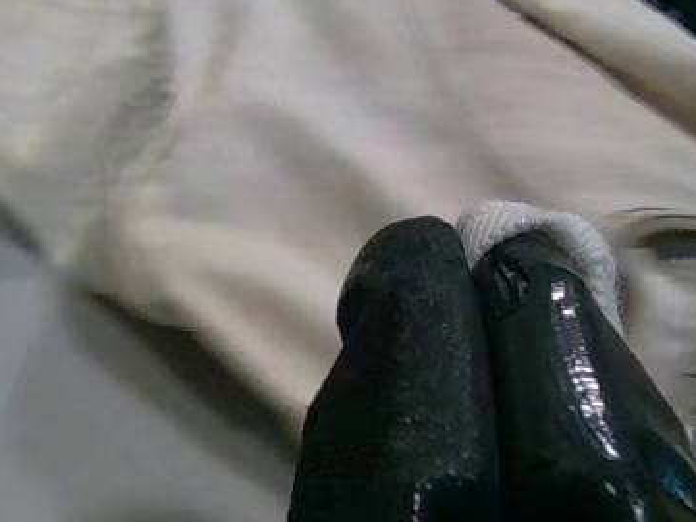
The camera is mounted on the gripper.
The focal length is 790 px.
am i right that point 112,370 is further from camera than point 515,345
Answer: yes
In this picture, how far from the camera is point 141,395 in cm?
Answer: In this image, the depth of point 141,395 is roughly 22.5 cm.
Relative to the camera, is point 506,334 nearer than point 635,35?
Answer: yes
